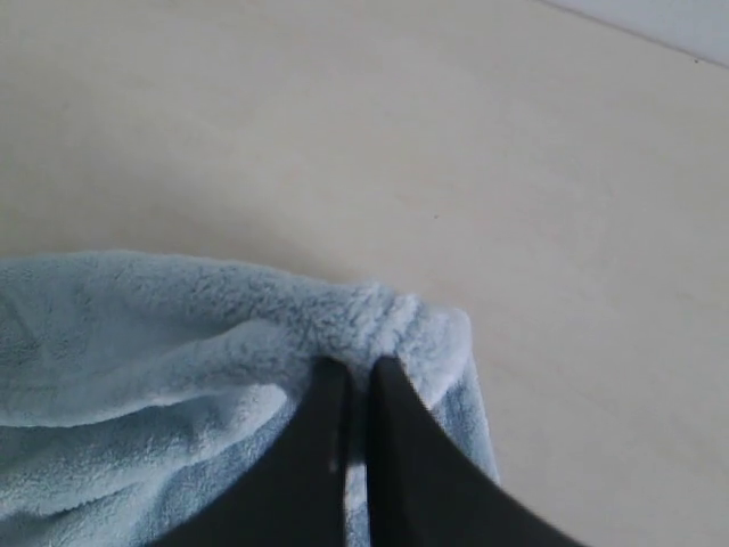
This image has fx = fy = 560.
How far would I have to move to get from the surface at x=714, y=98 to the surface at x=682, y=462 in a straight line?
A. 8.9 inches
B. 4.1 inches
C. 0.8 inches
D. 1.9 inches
A. 8.9 inches
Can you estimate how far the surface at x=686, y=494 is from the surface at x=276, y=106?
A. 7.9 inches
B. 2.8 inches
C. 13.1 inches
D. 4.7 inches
C. 13.1 inches
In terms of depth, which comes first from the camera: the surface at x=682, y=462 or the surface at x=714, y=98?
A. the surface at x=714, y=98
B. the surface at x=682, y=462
B. the surface at x=682, y=462
